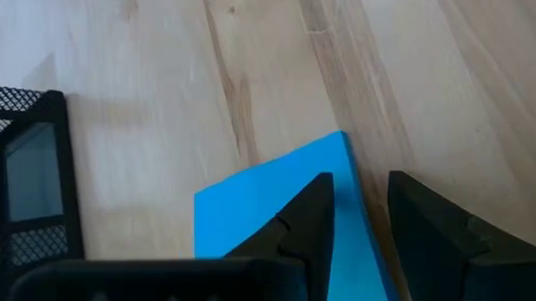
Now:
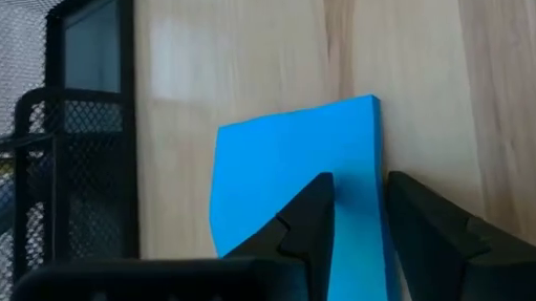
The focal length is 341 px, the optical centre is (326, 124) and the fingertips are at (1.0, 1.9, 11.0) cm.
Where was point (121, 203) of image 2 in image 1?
out of view
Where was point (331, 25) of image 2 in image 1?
[236, 123]
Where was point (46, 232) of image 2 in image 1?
out of view
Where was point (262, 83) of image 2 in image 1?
[189, 178]
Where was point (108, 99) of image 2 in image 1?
[55, 222]
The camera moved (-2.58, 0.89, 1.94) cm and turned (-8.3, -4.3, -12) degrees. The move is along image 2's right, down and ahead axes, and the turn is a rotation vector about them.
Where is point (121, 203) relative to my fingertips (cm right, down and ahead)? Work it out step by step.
In image 1: out of view, so can't triangulate
Estimated depth ≈ 18.0 cm
Right of the camera ≈ -11.0 cm
Down from the camera ≈ 4.3 cm
From the fingertips = (right, down, depth) - fingertips = (-11.0, 4.3, 18.0) - (1.0, 1.9, 11.0) = (-12.0, 2.4, 7.0) cm
Would closing now pinch that exact spot? no
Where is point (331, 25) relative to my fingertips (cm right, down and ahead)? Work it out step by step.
In image 1: (236, 123)
Lens distortion: small
Corrected for the turn = (236, 123) rotated by (8.3, 4.3, 12) degrees = (269, 58)
Shift in x = 269 - 331 = -62 px
Pixels from centre = 269 - 326 = -57 px
Depth = (focal length × move right - pixels from centre × move ahead) / shift = (341 × (-2.58) - (-57) × 1.94) / (-62) = (-879.78 - (-110.58)) / (-62) = -769.2 / (-62) = 12.4 cm
Right of the camera = (x - centre x) × depth / focal length = (331 - 326) × 12.4 / 341 = 0.2 cm
Down from the camera = (y - centre y) × depth / focal length = (25 - 124) × 12.4 / 341 = -3.6 cm
From the fingertips = (right, down, depth) - fingertips = (0.2, -3.6, 12.4) - (1.0, 1.9, 11.0) = (-0.8, -5.5, 1.4) cm
Would closing now pinch that exact spot? no
